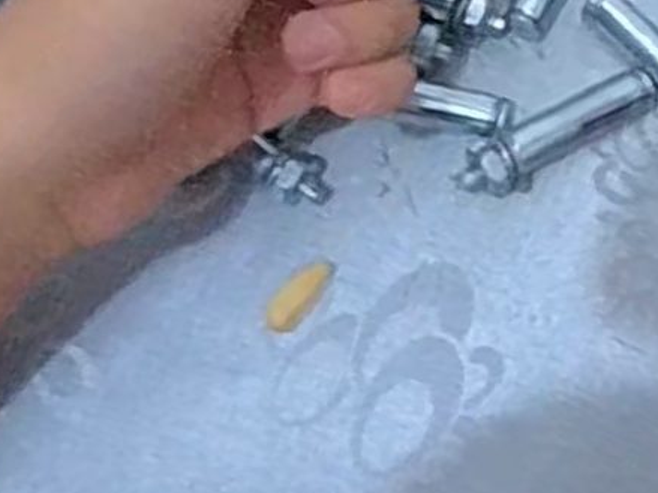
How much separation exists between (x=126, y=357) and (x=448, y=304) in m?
0.082

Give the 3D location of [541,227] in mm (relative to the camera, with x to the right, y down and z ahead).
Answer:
(55, -5, 289)

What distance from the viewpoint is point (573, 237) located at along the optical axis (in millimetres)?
288

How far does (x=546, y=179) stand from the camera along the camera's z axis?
11.42 inches

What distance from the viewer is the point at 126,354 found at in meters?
0.293

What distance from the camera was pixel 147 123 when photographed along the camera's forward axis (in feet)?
0.721

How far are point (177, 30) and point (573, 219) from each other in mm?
128

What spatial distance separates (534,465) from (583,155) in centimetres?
7.9

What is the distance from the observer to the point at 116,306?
296 mm

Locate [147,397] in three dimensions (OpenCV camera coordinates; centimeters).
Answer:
(-4.4, 3.7, 29.0)

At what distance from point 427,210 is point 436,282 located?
0.019 m

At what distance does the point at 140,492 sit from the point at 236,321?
0.047 metres

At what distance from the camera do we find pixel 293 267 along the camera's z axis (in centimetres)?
29.2

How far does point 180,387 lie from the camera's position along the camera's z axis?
28.9cm

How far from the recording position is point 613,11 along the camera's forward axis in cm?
29.2

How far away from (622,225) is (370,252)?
0.212 ft

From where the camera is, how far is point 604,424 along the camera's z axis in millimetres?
277

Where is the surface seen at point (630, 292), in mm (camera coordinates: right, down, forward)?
(76, 11, 284)
